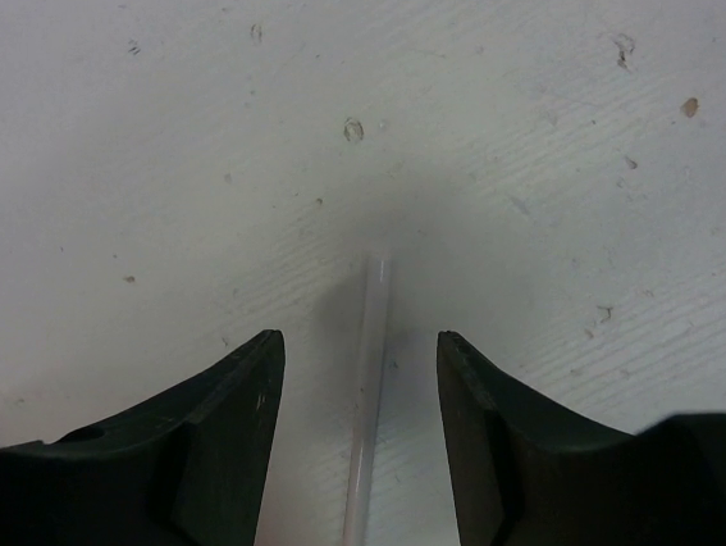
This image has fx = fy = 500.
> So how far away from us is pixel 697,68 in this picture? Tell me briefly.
Pixel 697,68 has a depth from the camera of 154 millimeters.
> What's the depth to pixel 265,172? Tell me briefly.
The distance from the camera to pixel 265,172 is 175 millimeters.
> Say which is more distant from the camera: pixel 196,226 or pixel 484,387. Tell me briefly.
Of pixel 196,226 and pixel 484,387, the one farther from the camera is pixel 196,226.
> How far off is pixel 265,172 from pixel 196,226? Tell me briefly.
A straight line from pixel 196,226 to pixel 265,172 would be 32 millimeters long.
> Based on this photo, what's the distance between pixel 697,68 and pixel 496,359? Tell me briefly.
Measured point to point, pixel 697,68 and pixel 496,359 are 112 millimeters apart.
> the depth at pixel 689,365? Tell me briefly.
Relative to the camera, pixel 689,365 sits at a depth of 164 millimeters.
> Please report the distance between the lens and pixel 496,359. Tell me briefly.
Measured from the camera, pixel 496,359 is 172 millimeters away.
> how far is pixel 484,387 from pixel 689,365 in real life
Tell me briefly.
The 3D distance between pixel 689,365 and pixel 484,387 comes to 111 millimeters.
